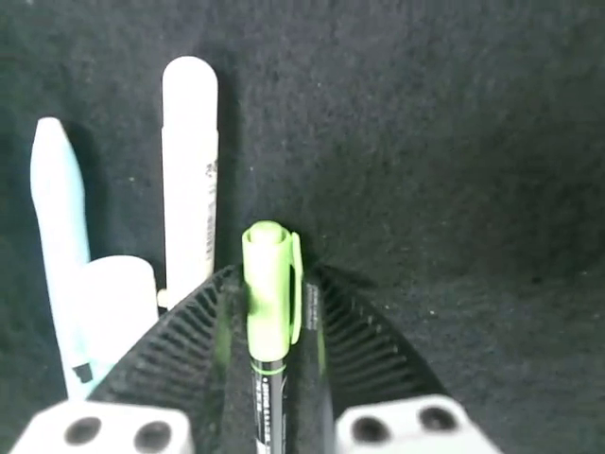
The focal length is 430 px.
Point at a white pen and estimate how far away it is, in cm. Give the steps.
Position in the image: (190, 161)
Edges: (163, 182), (216, 182)
Apparent span = 216 - 163 = 53 px
Physical span ≈ 1.3 cm
Distance from the camera = focal length × physical span / apparent span = 430 × 1.3 / 53 = 10.5 cm
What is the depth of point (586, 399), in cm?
14.2
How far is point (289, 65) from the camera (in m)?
0.098
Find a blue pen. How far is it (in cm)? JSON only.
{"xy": [57, 218], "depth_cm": 11.1}
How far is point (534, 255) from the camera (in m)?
0.118
